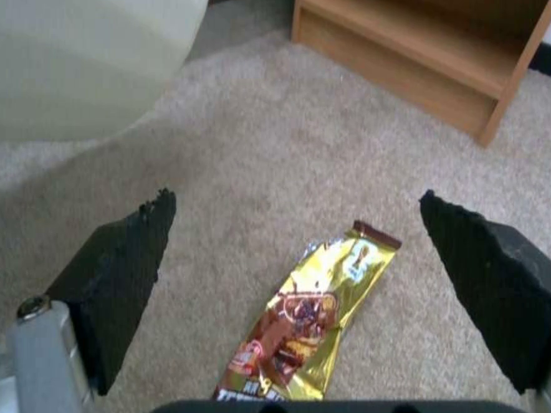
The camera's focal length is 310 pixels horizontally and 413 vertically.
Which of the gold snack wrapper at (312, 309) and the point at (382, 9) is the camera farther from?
point at (382, 9)
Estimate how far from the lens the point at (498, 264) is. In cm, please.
8.6
